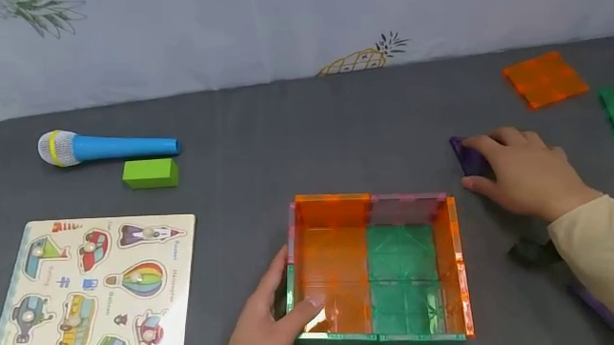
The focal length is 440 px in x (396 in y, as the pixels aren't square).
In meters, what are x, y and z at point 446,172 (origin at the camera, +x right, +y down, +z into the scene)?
(0.168, 0.002, 0.544)

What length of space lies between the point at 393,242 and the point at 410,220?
0.033 m

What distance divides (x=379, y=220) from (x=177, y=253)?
0.243 metres

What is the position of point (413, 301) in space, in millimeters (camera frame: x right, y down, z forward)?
(115, 153, 458)

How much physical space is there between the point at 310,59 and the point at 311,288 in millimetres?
346

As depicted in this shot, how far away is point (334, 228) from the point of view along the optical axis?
1.646 ft

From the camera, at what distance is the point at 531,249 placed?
0.455m

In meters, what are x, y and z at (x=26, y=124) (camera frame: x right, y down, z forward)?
(-0.410, -0.078, 0.644)

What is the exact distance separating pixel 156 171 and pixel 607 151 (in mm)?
535

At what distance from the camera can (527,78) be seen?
0.610 meters

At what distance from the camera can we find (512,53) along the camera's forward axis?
2.109 feet

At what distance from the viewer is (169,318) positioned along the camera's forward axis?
0.464 m

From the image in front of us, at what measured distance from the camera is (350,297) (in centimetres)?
46.5

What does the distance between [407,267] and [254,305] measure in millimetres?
187

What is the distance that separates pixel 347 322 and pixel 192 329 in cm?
17.2

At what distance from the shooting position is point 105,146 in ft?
1.870

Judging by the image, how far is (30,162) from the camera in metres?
0.597

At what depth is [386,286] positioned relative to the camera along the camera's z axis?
47.0 cm
